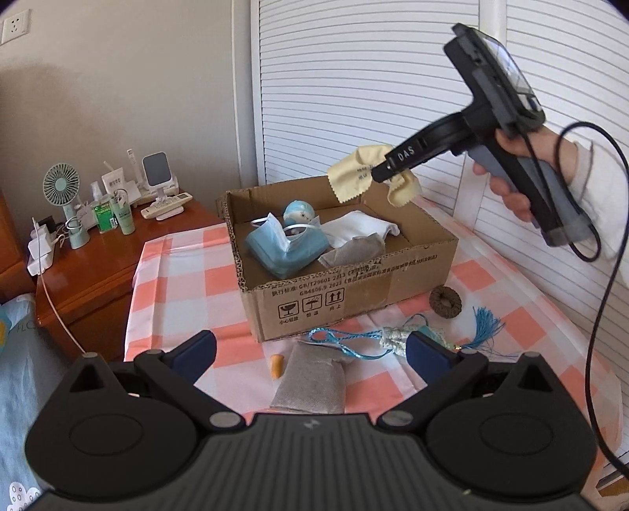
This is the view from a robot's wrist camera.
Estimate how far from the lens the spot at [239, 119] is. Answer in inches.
About 36 inches.
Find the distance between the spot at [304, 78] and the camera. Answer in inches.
About 27 inches.
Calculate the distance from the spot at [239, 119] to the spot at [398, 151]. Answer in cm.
About 87 centimetres.
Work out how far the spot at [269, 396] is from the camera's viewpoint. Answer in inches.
About 10 inches.
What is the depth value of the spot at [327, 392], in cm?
About 23 centimetres.
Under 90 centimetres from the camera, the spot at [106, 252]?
Yes.
